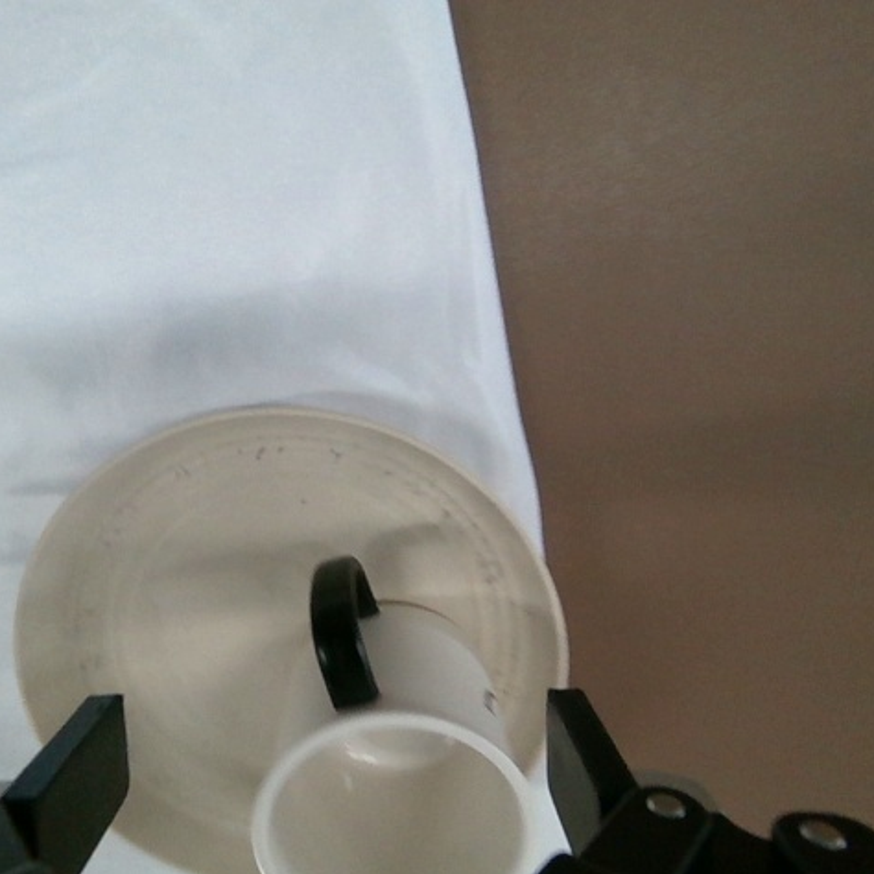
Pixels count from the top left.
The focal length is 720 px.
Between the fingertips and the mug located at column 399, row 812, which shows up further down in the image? the mug located at column 399, row 812
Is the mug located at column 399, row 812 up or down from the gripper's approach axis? down
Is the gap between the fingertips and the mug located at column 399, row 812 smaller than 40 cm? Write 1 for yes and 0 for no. 1
